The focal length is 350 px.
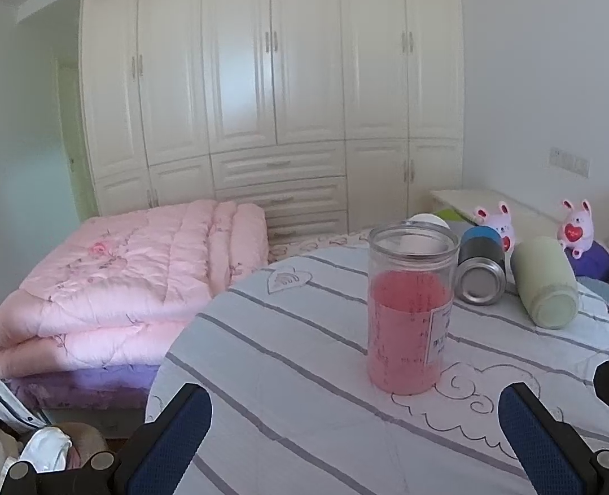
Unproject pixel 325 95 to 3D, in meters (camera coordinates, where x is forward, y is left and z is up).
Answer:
(1.886, -0.100, 0.882)

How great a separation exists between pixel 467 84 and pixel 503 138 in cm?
51.1

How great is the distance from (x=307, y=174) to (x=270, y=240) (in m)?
0.457

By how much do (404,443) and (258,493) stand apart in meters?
0.111

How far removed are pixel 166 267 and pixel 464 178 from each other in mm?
1896

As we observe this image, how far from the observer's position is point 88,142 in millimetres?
1800

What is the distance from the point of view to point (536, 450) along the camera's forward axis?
2.58 inches

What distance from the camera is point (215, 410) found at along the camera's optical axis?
0.869 ft

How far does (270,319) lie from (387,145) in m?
1.857

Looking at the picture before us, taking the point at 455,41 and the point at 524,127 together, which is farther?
the point at 455,41

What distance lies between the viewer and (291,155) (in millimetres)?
1993

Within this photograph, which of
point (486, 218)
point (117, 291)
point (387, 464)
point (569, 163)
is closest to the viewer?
point (387, 464)

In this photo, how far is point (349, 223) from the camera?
2169 mm

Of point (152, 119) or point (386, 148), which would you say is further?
point (386, 148)

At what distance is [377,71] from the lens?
1.851 m

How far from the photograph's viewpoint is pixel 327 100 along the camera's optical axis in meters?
1.898

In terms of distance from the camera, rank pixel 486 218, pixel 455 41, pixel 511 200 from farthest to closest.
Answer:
pixel 455 41
pixel 511 200
pixel 486 218

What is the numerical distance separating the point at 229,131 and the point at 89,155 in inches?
36.23

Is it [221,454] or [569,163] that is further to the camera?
[569,163]

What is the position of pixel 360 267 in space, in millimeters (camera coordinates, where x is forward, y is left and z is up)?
(481, -78, -28)

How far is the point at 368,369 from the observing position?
0.288m

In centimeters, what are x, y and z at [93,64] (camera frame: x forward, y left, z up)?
(161.4, 131.4, 113.7)

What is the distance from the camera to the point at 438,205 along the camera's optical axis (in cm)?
177.0
